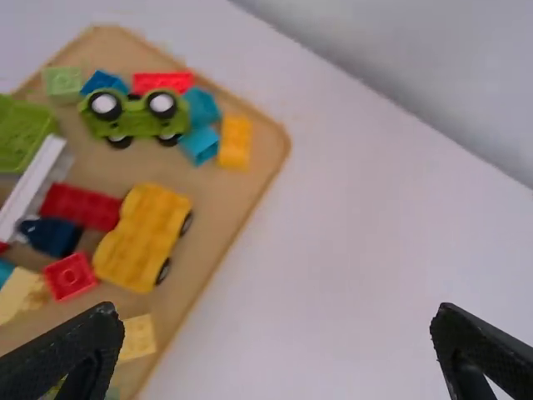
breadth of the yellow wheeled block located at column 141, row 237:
54 mm
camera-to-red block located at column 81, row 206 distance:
288 mm
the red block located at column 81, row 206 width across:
31 mm
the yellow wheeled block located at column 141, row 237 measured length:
96 mm
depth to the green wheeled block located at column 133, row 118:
298 mm
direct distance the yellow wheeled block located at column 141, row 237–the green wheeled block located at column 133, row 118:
110 mm
